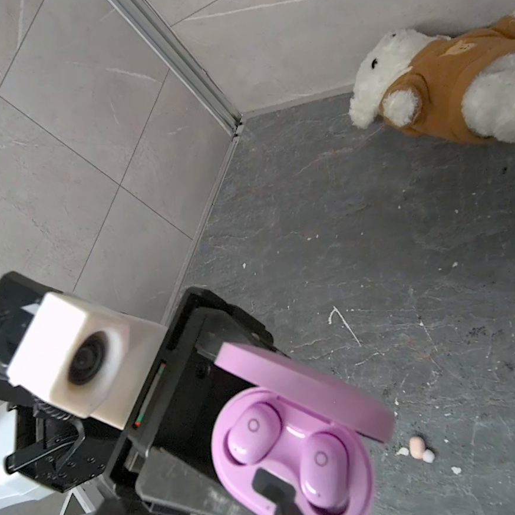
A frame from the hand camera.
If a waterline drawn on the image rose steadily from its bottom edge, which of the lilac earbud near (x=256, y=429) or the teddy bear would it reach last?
the teddy bear

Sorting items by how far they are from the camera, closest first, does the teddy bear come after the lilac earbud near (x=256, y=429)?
yes

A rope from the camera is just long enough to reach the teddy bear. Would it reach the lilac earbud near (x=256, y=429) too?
yes

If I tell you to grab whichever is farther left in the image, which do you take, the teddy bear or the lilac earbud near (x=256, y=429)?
the lilac earbud

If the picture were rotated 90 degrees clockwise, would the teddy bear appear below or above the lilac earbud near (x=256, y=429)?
below

